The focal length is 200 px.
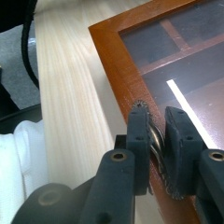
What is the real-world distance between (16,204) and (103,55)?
188 mm

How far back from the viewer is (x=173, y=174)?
0.272 ft

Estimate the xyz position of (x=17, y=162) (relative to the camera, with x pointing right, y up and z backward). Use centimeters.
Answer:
(-11.8, -6.3, -27.3)

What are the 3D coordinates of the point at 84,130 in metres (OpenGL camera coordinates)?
(-0.026, -0.018, -0.206)

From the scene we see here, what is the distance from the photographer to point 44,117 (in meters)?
0.231

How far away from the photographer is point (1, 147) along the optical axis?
29.5 cm

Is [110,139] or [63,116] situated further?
[63,116]

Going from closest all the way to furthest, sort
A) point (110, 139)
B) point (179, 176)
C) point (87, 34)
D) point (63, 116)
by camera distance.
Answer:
point (179, 176)
point (110, 139)
point (63, 116)
point (87, 34)

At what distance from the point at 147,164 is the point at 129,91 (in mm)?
77

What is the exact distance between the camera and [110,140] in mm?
192

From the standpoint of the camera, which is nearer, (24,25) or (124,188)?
(124,188)

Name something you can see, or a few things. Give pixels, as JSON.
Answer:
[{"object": "small brass clasp", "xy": [155, 139]}]

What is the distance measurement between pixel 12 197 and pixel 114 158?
0.218 meters

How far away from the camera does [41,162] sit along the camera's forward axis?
259mm

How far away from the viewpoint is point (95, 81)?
23.4 cm

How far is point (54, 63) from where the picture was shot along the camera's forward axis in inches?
10.64

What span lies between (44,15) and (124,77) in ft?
0.820

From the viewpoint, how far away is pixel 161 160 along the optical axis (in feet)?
0.310
